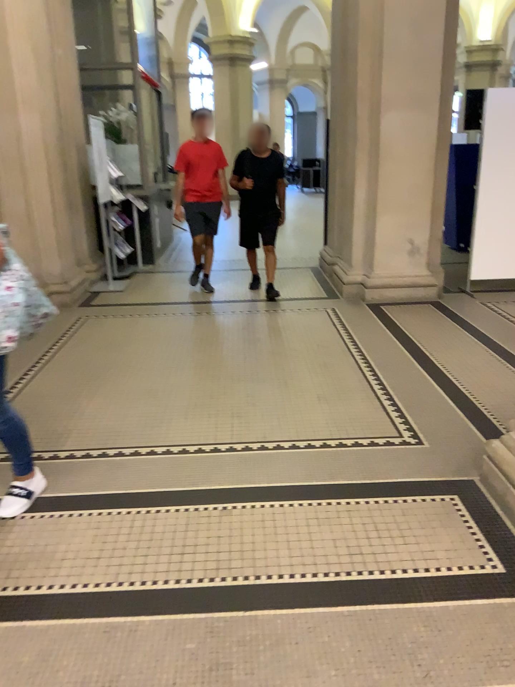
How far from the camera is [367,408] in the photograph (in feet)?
10.9

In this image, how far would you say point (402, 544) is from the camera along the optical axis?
2156mm

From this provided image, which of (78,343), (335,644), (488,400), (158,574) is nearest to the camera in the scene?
(335,644)

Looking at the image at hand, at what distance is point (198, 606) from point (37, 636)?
0.51 metres

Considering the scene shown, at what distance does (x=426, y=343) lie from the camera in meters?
4.35

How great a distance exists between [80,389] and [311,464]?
1710mm

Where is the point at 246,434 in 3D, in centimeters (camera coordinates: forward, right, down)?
(305, -5, 53)

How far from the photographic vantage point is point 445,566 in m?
2.04

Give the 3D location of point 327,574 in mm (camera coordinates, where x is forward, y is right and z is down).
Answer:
(2020, 250, 840)

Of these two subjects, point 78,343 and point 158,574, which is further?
point 78,343

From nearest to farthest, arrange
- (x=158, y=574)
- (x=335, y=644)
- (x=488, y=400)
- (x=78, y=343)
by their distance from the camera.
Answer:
1. (x=335, y=644)
2. (x=158, y=574)
3. (x=488, y=400)
4. (x=78, y=343)

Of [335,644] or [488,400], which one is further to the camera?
[488,400]

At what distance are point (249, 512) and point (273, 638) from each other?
659 mm

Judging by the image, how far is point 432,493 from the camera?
2.48 metres

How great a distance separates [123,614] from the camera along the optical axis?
186 centimetres

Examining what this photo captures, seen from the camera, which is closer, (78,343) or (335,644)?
(335,644)

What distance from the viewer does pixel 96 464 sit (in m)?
2.79

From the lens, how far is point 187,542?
2.20 metres

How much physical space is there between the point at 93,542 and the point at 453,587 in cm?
133

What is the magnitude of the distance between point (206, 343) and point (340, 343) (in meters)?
1.04

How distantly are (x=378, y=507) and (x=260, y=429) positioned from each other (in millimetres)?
883

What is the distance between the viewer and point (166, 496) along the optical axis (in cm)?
251

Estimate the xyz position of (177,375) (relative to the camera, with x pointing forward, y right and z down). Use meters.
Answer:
(3.86, -0.53, 0.27)
